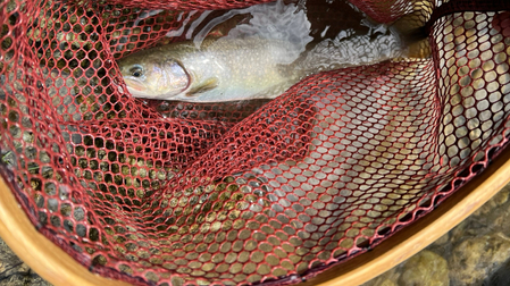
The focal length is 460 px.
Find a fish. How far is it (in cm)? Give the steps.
Position in the image: (243, 66)
Opposite edges: (123, 77), (400, 50)
Size in the image = √((400 − 123)² + (77 − 50)²) = 278 px
Physical size ≈ 22.0 cm
Depth = focal length × physical size / size in the image = 460 × 22.0 / 278 = 36.4 cm
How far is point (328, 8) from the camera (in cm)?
36.9
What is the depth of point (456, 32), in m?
0.301
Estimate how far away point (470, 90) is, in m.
0.307
